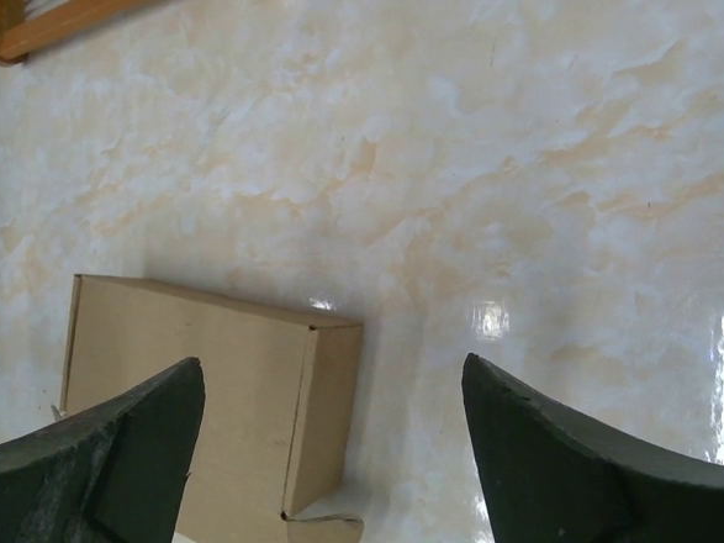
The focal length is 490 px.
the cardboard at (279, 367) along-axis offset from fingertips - 4 cm.
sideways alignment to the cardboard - 3 cm left.
